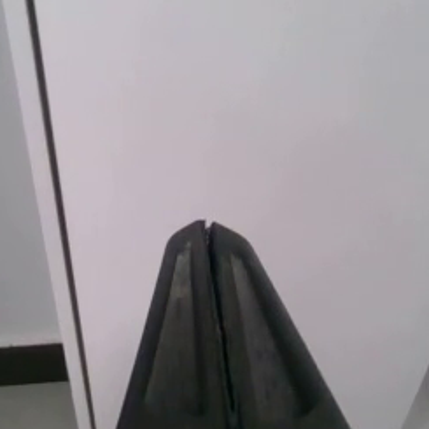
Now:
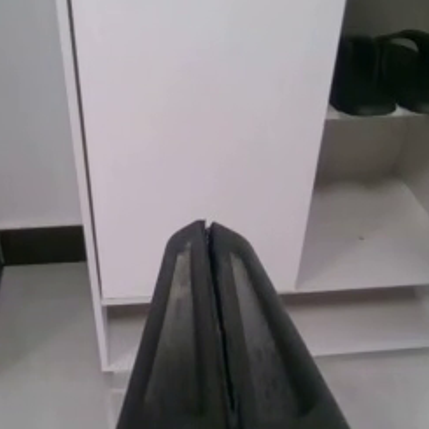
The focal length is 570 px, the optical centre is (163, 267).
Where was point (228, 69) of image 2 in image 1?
[318, 240]
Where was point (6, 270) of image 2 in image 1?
out of view
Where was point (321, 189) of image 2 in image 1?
hidden
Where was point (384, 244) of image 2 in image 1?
out of view
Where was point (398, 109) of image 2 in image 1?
out of view
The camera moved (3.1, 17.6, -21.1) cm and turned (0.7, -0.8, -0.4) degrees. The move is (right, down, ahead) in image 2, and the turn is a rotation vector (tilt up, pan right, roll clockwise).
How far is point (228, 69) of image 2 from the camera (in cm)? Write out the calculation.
Match in image 1: (318, 240)
Lens distortion: small
With the camera's turn undone = (318, 240) rotated by (-0.7, 0.8, 0.4) degrees = (327, 248)
Shift in y = 248 − 69 = 179 px
Pixels from centre = 248 − 267 = -19 px
Depth = (focal length × move down − pixels from centre × move ahead) / shift = (570 × 17.6 − (-19) × (-21.1)) / 179 = (10032 − 400.9) / 179 = 9631.1 / 179 = 53.8 cm
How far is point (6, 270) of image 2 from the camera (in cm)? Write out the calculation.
Match in image 1: out of view, so can't triangulate
Depth ≈ 96.1 cm
